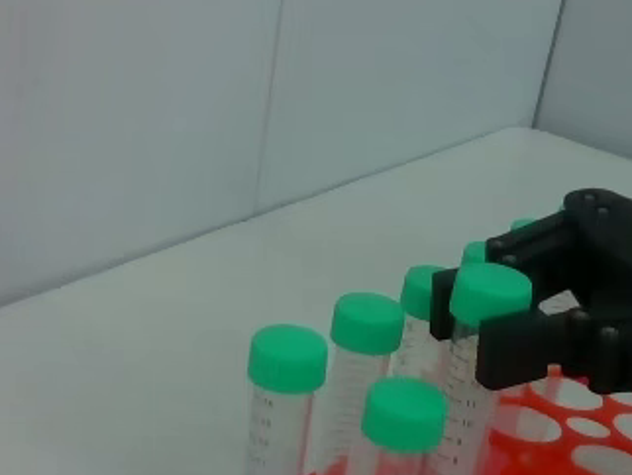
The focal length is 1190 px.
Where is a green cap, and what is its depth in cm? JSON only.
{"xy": [285, 352], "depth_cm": 30.3}
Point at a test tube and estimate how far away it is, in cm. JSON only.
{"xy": [403, 421], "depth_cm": 28.8}
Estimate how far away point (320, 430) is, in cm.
35.8
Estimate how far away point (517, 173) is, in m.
0.873
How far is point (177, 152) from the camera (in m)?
0.626
